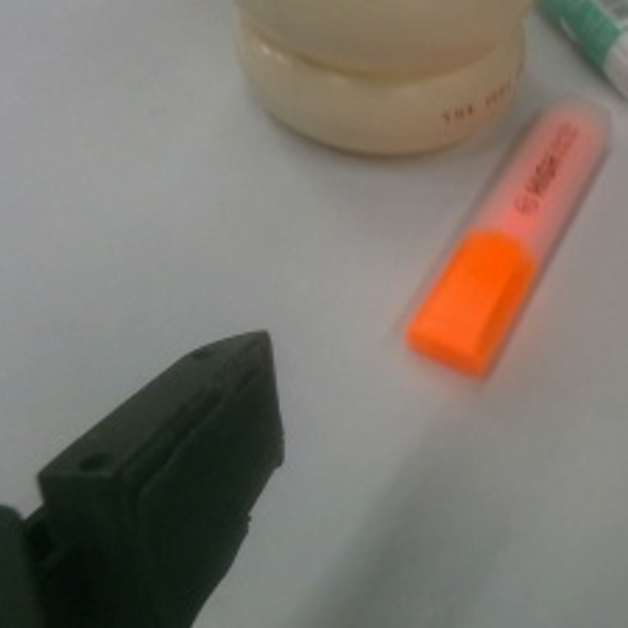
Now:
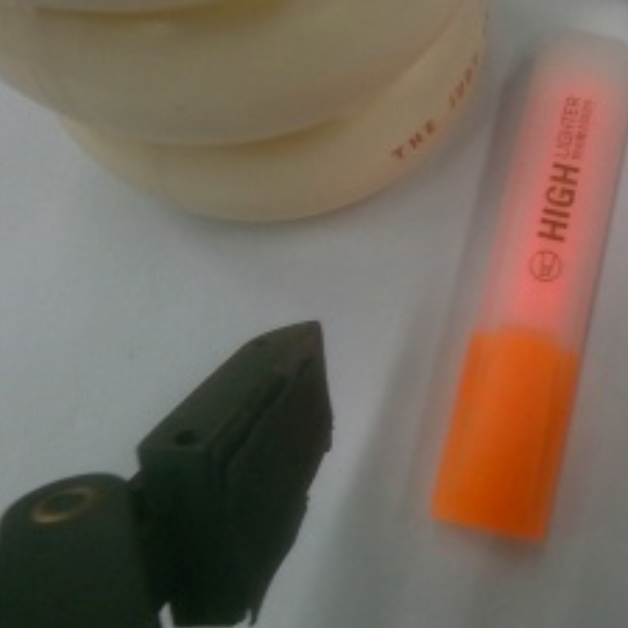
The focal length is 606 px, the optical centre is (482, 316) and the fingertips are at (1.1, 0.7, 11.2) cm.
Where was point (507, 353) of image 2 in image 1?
[487, 244]
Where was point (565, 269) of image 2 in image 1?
[538, 211]
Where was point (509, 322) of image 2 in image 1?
[492, 228]
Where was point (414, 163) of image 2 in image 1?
[453, 139]
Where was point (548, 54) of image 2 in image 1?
[554, 105]
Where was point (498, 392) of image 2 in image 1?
[473, 264]
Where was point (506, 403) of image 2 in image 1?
[478, 272]
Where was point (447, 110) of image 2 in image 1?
[484, 105]
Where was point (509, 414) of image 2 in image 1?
[478, 279]
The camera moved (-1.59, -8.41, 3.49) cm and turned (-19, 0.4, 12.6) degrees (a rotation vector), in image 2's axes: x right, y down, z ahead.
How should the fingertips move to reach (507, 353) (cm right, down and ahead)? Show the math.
Match in image 1: (487, 244)
Lens distortion: small
With the camera's turn undone = (487, 244) rotated by (19, -0.4, -12.6) degrees = (442, 26)
Shift in y = 26 − 353 = -327 px
Pixels from centre = 26 − 316 = -290 px
Depth = (focal length × move down − pixels from centre × move ahead) / shift = (606 × (-8.41) − (-290) × 3.49) / (-327) = (-5096.46 − (-1012.1)) / (-327) = -4084.36 / (-327) = 12.5 cm
Right of the camera = (x − centre x) × depth / focal length = (507 − 482) × 12.5 / 606 = 0.5 cm
Down from the camera = (y − centre y) × depth / focal length = (353 − 316) × 12.5 / 606 = 0.8 cm
From the fingertips = (right, down, depth) − fingertips = (0.5, 0.8, 12.5) − (1.1, 0.7, 11.2) = (-0.6, 0.1, 1.3) cm
Between the fingers? maybe
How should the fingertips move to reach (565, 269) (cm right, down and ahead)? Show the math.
Match in image 1: (538, 211)
Lens distortion: small
With the camera's turn undone = (538, 211) rotated by (19, -0.4, -12.6) degrees = (489, -27)
Shift in y = -27 − 269 = -296 px
Pixels from centre = -27 − 316 = -343 px
Depth = (focal length × move down − pixels from centre × move ahead) / shift = (606 × (-8.41) − (-343) × 3.49) / (-296) = (-5096.46 − (-1197.07)) / (-296) = -3899.39 / (-296) = 13.2 cm
Right of the camera = (x − centre x) × depth / focal length = (565 − 482) × 13.2 / 606 = 1.8 cm
Down from the camera = (y − centre y) × depth / focal length = (269 − 316) × 13.2 / 606 = -1.0 cm
From the fingertips = (right, down, depth) − fingertips = (1.8, -1.0, 13.2) − (1.1, 0.7, 11.2) = (0.7, -1.7, 2.0) cm
Between the fingers? no
